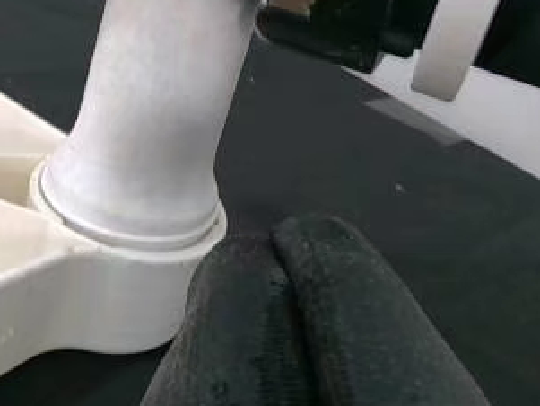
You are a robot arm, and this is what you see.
How far does the camera sit from the surface at (x=160, y=101) (millimetres)? Format: JSON
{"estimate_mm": 170}
How far does the camera sit from the surface at (x=512, y=173) (millimetres)? Format: JSON
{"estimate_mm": 469}
How far does the camera sit from the surface at (x=47, y=284) (millimetres)? Format: JSON
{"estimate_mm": 178}
How far does the camera sit from the surface at (x=445, y=135) (millimetres)? Format: JSON
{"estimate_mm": 483}
How far does the camera sit from the surface at (x=309, y=20) (millimetres)? Format: JSON
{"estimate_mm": 144}
